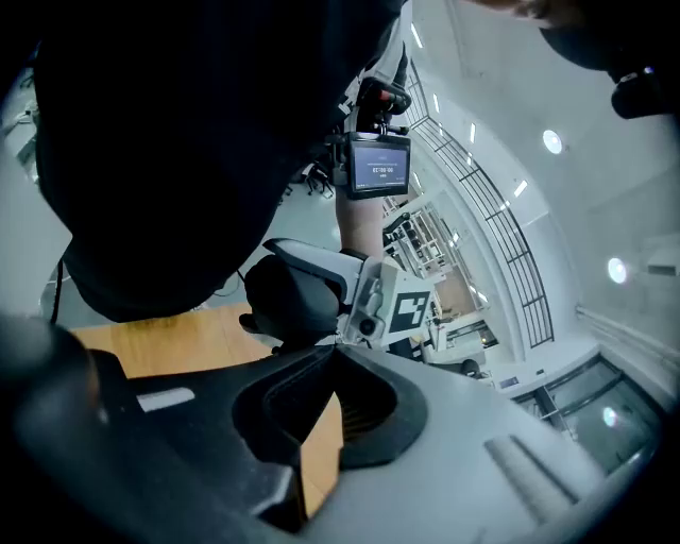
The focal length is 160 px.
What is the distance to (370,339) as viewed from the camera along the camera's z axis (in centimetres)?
15.9

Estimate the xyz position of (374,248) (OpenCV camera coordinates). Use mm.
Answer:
(65, -32, 265)

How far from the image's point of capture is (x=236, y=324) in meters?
0.372

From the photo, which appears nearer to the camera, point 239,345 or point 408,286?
point 408,286

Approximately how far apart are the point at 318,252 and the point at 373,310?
84 millimetres

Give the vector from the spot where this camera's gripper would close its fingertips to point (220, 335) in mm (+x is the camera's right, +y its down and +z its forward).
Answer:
(-277, 114, 223)

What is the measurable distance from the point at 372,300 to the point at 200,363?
1.311 feet

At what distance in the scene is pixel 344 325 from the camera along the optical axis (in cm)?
16.8

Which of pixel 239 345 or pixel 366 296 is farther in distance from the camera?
pixel 239 345

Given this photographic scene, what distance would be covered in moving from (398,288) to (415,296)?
0.030 metres

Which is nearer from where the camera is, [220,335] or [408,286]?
[408,286]

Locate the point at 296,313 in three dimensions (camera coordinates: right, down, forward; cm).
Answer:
(-2.7, 3.2, 10.8)

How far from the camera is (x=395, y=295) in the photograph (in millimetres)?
152

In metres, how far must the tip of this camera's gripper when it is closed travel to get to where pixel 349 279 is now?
0.066

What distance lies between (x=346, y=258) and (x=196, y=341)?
0.394 metres

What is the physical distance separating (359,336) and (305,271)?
0.312ft

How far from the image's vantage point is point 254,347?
0.379 meters

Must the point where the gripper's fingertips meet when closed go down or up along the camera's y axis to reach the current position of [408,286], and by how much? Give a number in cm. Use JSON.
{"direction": "up", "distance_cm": 3.3}

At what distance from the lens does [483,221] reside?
3.017 meters

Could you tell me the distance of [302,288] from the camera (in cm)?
11.6

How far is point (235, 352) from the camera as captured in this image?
33.7 cm

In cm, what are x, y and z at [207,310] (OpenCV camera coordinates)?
(-31.9, 10.8, 33.2)

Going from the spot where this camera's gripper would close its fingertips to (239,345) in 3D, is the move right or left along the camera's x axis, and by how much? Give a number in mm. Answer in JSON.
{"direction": "left", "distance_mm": 239}

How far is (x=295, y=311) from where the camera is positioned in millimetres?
108

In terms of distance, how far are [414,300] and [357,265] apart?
7.6 cm
